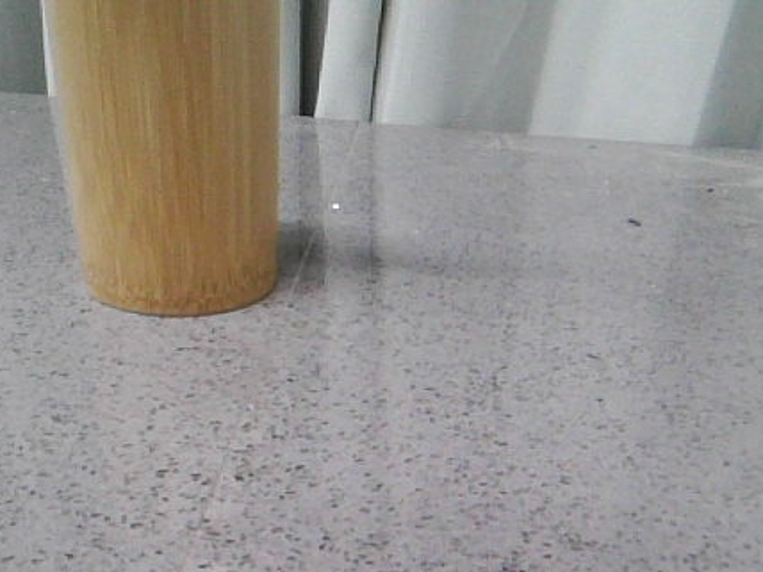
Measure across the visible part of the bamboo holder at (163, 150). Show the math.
Real size ≈ 7.9 cm
Edges: (65, 158), (278, 158)
Apparent size = 278 − 65 = 213 px
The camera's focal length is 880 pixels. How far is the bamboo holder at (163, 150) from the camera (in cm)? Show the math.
Distance = focal length × real size / apparent size = 880 × 7.9 / 213 = 32.6 cm
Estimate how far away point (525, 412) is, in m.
0.29
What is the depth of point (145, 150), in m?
0.31
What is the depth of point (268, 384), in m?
0.30
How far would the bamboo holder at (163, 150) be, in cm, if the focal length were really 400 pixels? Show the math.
Distance = focal length × real size / apparent size = 400 × 7.9 / 213 = 14.8 cm
